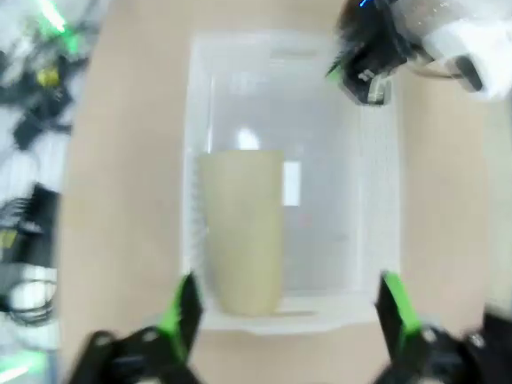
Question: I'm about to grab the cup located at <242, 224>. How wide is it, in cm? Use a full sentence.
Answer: A gripper closing on the cup located at <242, 224> needs an opening of about 7.1 centimeters.

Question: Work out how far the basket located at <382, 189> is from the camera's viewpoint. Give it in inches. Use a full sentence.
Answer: The depth of the basket located at <382, 189> is 15.5 inches.

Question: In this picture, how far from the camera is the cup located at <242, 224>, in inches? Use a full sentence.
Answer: The depth of the cup located at <242, 224> is 10.9 inches.

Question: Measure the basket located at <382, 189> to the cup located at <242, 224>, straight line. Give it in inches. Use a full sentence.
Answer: The real-world distance between the basket located at <382, 189> and the cup located at <242, 224> is approximately 7.8 inches.

